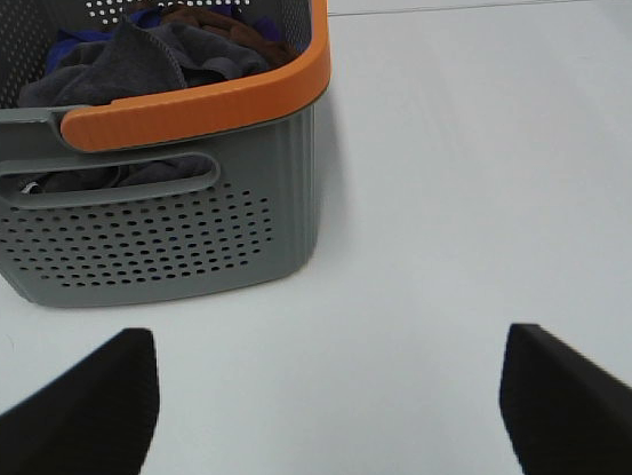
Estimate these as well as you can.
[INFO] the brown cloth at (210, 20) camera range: 0.554 m
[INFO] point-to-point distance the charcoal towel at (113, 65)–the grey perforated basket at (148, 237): 0.154 m
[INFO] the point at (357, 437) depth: 0.362 m
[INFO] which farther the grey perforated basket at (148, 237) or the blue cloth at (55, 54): The blue cloth
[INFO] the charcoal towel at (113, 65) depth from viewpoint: 0.431 m
